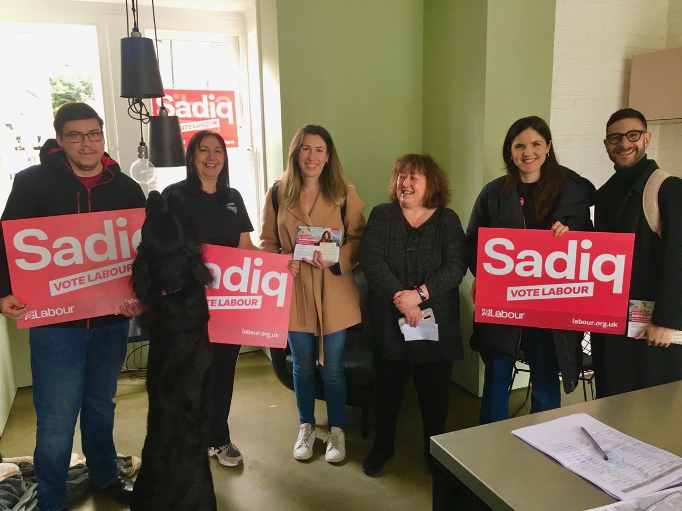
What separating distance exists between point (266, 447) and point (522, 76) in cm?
250

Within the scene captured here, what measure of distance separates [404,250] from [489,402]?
768 mm

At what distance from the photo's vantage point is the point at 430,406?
227 centimetres

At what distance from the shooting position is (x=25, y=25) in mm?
3152

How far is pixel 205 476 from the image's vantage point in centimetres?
170

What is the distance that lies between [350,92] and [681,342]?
227 cm

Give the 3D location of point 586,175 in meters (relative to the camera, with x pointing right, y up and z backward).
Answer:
(1.64, 0.54, -3.29)

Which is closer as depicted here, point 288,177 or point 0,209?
point 288,177

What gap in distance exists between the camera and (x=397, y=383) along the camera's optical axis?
2281 millimetres

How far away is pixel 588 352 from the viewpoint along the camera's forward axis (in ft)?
9.47

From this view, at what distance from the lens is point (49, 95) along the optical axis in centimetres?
326

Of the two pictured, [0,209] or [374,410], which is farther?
[0,209]

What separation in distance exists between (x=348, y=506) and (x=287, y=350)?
907 millimetres

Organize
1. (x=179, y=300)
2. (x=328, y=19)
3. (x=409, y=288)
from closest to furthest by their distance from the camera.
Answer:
(x=179, y=300), (x=409, y=288), (x=328, y=19)

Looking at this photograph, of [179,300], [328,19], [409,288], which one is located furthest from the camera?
[328,19]

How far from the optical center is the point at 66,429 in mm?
1823

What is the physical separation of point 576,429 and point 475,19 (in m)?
2.39

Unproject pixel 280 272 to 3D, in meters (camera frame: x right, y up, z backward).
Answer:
(-0.26, -0.07, -2.10)

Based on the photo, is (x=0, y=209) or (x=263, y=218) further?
(x=0, y=209)

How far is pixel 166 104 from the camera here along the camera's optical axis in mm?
3500

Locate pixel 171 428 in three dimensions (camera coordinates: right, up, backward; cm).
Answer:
(-57, -58, -165)

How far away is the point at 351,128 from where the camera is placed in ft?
10.5

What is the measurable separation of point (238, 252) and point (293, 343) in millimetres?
570
